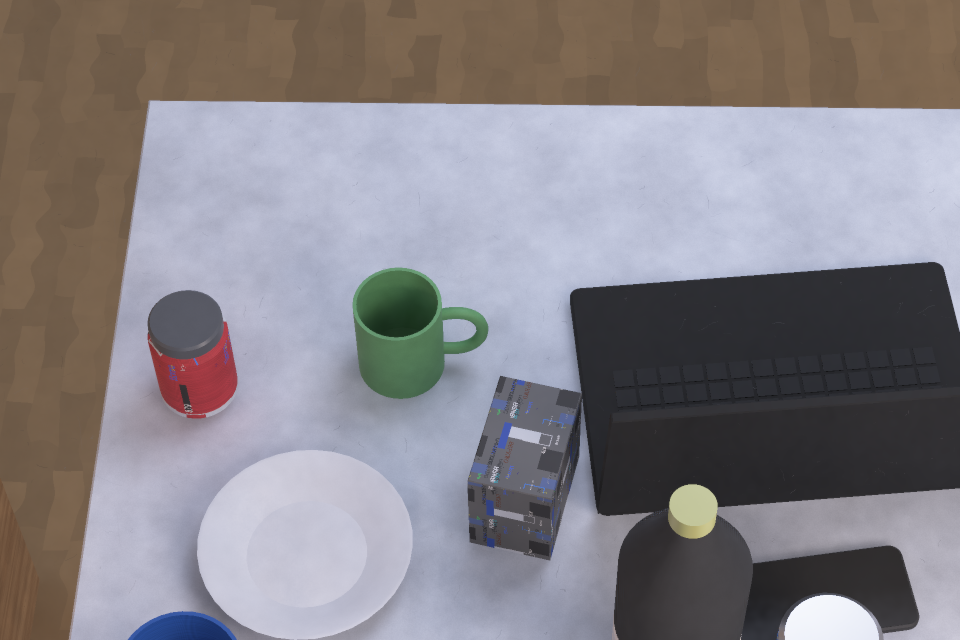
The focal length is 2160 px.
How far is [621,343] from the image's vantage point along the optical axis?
177.8cm

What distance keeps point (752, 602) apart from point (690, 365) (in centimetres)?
21.7

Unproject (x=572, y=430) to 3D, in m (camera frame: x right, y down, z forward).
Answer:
(0.070, 0.084, 1.640)

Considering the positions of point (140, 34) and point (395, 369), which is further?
point (140, 34)

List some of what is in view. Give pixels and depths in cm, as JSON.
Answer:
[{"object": "jar", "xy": [192, 354], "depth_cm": 167.9}, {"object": "laptop", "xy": [767, 362], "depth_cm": 176.4}]

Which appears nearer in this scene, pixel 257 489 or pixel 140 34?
pixel 257 489

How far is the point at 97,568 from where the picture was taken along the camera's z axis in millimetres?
1679

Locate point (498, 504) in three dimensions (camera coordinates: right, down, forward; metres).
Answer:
(0.014, 0.139, 1.626)

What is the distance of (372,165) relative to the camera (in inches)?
74.97

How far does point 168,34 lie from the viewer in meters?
3.272

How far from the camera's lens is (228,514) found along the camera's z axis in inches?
66.43

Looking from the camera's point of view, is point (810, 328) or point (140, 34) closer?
point (810, 328)

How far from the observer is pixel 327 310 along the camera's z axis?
1816 mm

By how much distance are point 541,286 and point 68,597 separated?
1133 millimetres

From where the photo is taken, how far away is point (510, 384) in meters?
1.657

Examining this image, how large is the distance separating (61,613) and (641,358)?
1202 mm

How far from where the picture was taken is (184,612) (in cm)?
154.0

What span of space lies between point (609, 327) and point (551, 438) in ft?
0.612
